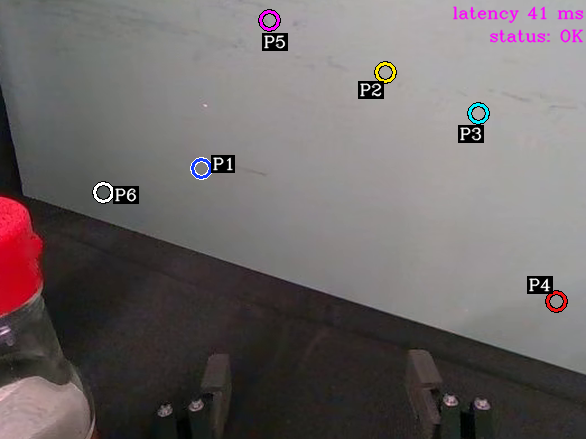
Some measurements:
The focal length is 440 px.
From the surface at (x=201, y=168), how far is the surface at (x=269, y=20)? Approx. 26.1 cm
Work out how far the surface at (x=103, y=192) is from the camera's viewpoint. Approx. 82.0 cm
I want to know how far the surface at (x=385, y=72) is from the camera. Approx. 57.0 cm
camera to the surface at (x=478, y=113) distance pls Approx. 55.6 cm
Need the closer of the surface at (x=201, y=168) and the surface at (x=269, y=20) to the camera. The surface at (x=269, y=20)
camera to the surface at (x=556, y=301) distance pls Approx. 62.9 cm
